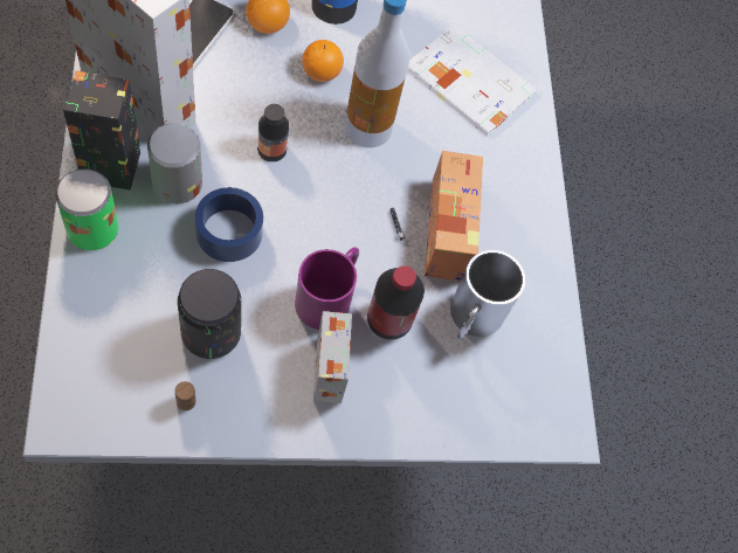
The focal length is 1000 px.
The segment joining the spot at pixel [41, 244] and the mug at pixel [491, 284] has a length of 1.17 meters.
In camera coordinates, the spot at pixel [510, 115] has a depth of 1.63 meters.
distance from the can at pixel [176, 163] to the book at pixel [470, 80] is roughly 0.53 meters
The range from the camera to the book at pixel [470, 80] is 1.64 meters.
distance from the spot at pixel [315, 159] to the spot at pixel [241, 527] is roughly 0.83 meters
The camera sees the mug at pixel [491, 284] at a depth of 1.46 meters.
